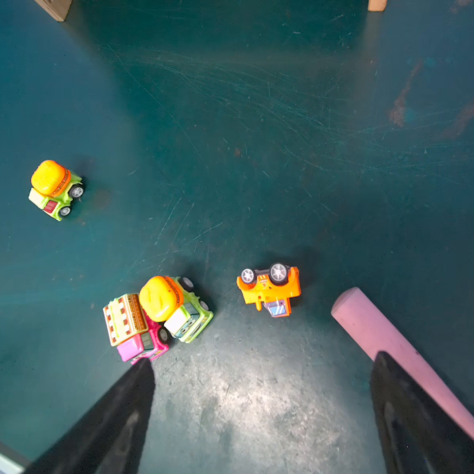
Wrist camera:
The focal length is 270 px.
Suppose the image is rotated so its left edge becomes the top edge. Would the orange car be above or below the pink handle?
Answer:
above
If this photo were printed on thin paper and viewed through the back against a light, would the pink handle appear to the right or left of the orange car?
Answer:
left
